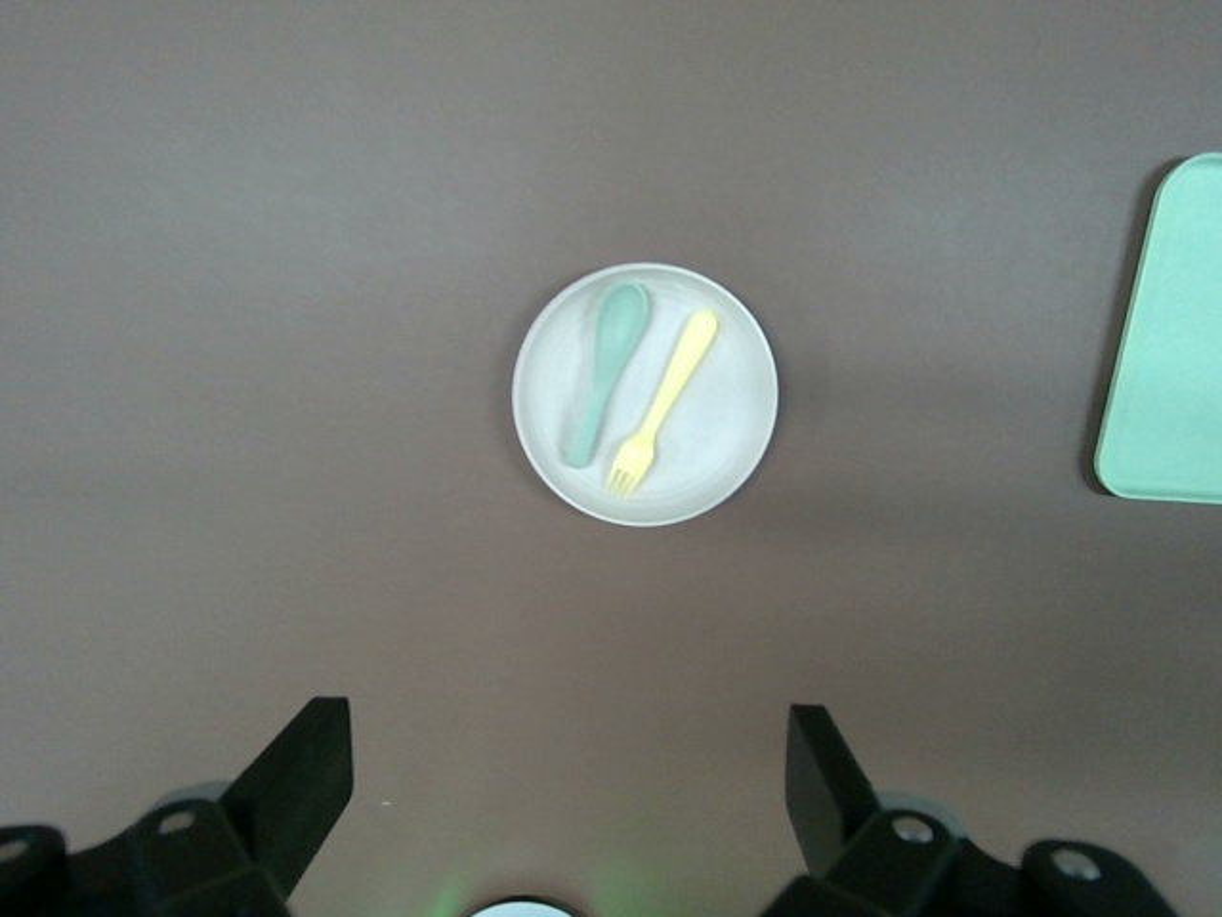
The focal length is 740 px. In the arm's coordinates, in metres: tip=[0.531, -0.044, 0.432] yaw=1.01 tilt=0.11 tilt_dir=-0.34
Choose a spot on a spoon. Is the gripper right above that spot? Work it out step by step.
Spoon: at (625, 304)
Spot straight below the gripper: (590, 442)
Error right in the image ≈ 0.028 m
Error up in the image ≈ 0.105 m
Image right, in the arm's axes = (cos(yaw), sin(yaw)) = (cos(1.01), sin(1.01)) = (0.532, 0.847)
Image up, in the arm's axes = (-sin(yaw), cos(yaw)) = (-0.847, 0.532)
Move = error right × image right + error up × image up = 0.028 × (0.532, 0.847) + 0.105 × (-0.847, 0.532) = (-0.074, 0.080) m
New position = tip + move = (0.531, -0.044) + (-0.074, 0.080) = (0.457, 0.036) m
Length of the move = √((-0.074)² + 0.080²) = 0.109 m
Lined up (within 0.02 m)? 0.109 ≥ 0.02, so no
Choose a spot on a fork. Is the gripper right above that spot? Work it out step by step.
Fork: at (634, 457)
Spot straight below the gripper: (590, 442)
Error right in the image ≈ 0.034 m
Error up in the image ≈ -0.012 m
Image right, in the arm's axes = (cos(yaw), sin(yaw)) = (cos(1.01), sin(1.01)) = (0.532, 0.847)
Image up, in the arm's axes = (-sin(yaw), cos(yaw)) = (-0.847, 0.532)
Move = error right × image right + error up × image up = 0.034 × (0.532, 0.847) + (-0.012) × (-0.847, 0.532) = (0.028, 0.022) m
New position = tip + move = (0.531, -0.044) + (0.028, 0.022) = (0.559, -0.022) m
Length of the move = √(0.028² + 0.022²) = 0.036 m
Lined up (within 0.02 m)? 0.036 ≥ 0.02, so no
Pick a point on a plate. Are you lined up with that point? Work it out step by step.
Plate: at (715, 434)
Spot straight below the gripper: (590, 442)
Error right in the image ≈ 0.098 m
Error up in the image ≈ 0.002 m
Image right, in the arm's axes = (cos(yaw), sin(yaw)) = (cos(1.01), sin(1.01)) = (0.532, 0.847)
Image up, in the arm's axes = (-sin(yaw), cos(yaw)) = (-0.847, 0.532)
Move = error right × image right + error up × image up = 0.098 × (0.532, 0.847) + 0.002 × (-0.847, 0.532) = (0.050, 0.084) m
New position = tip + move = (0.531, -0.044) + (0.050, 0.084) = (0.581, 0.040) m
Length of the move = √(0.050² + 0.084²) = 0.098 m
Lined up (within 0.02 m)? 0.098 ≥ 0.02, so no
